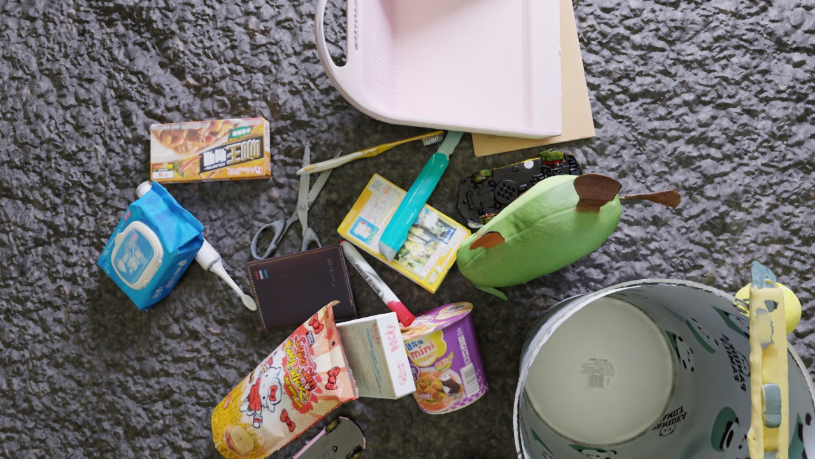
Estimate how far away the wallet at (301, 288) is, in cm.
72.3
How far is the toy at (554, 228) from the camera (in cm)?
61.6
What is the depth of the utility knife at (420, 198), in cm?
69.9
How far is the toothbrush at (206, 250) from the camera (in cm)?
74.7
